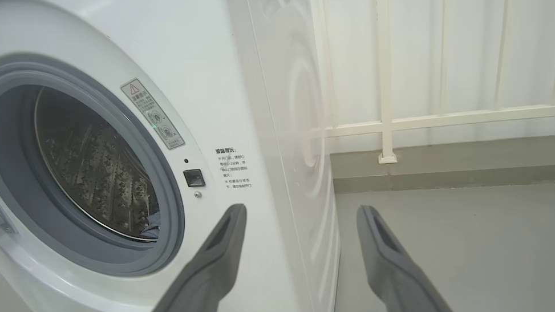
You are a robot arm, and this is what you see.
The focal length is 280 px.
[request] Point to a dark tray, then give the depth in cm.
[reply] I don't see the dark tray anywhere in the frame.
